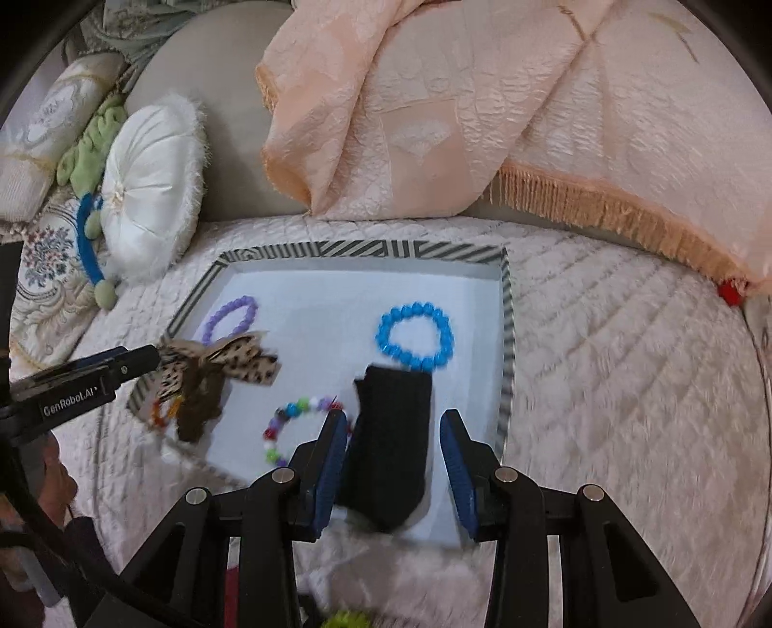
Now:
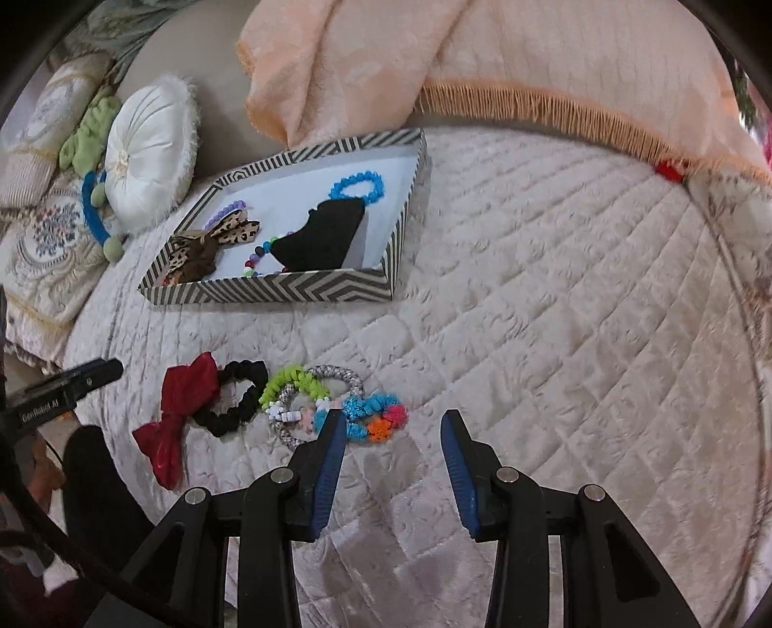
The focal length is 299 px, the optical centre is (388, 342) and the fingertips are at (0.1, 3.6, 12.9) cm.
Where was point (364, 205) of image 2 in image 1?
[431, 377]
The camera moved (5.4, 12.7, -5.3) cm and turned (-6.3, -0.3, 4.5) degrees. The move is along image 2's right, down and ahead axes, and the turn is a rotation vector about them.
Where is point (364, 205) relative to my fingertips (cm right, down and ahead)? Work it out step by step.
Same point in image 1: (431, 377)
Lens distortion: too large to triangulate
Estimated depth: about 25.2 cm
Right of the camera: about -2.2 cm
Down from the camera: about -12.6 cm
Offset = (right, down, depth) - fingertips = (-2.2, -12.6, 25.2) - (0.1, 3.6, 12.9) = (-2.3, -16.2, 12.3) cm
Between the fingers? no
